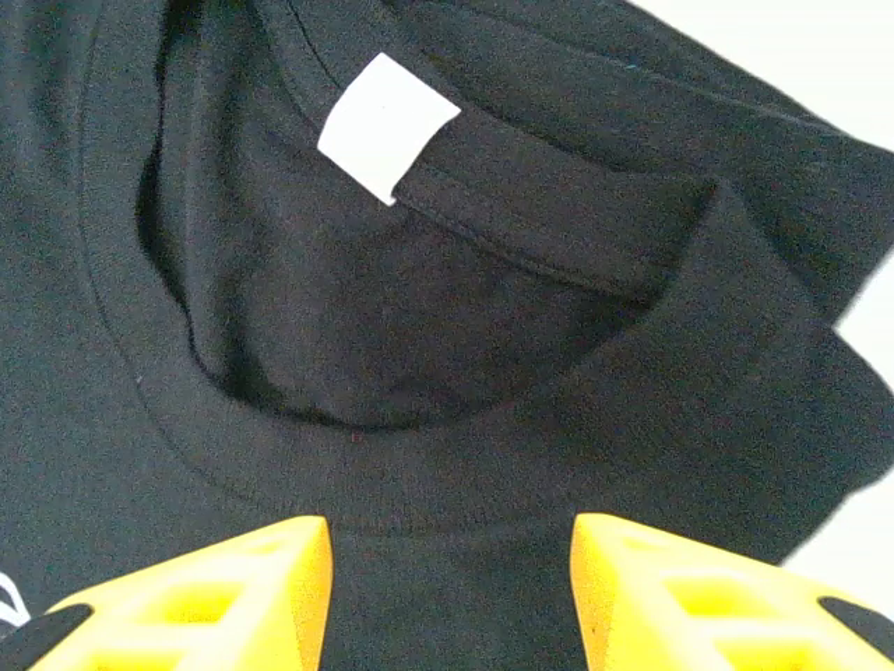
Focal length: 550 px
I want to know the distance between the gripper fingertips and the neck label. Answer in millimeters.
97 mm

